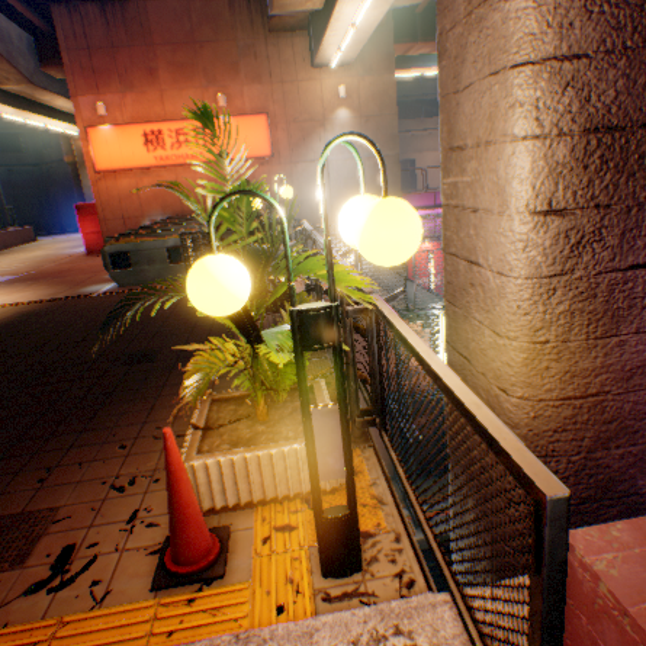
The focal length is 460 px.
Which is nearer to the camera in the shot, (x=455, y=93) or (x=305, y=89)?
(x=455, y=93)

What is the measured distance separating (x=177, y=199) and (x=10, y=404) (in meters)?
14.6

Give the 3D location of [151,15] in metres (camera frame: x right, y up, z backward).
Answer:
(-6.15, 11.13, -16.61)

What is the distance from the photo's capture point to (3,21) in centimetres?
1717

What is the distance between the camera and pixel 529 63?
2393mm

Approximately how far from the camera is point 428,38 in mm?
20949

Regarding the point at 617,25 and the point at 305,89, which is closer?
the point at 617,25

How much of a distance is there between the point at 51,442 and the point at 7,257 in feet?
68.1

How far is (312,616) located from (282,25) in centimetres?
1899

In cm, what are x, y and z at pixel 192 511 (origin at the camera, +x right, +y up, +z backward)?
(-73, -105, -266)

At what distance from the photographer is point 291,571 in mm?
2673

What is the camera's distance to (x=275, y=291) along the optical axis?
10.6ft

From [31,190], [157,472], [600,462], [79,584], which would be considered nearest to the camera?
[79,584]

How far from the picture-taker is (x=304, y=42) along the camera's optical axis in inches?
683

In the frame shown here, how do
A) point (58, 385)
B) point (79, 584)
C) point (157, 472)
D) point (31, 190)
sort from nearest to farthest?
point (79, 584) → point (157, 472) → point (58, 385) → point (31, 190)

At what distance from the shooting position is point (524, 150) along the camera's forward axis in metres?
2.53

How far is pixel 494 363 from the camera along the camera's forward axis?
3.15m

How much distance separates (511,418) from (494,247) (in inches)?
44.9

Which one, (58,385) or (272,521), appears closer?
(272,521)

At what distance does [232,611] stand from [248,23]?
19.4 meters

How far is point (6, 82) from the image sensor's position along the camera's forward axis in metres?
18.5

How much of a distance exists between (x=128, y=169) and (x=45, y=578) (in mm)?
17681

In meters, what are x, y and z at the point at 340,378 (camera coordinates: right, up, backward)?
(0.09, -0.27, -2.29)
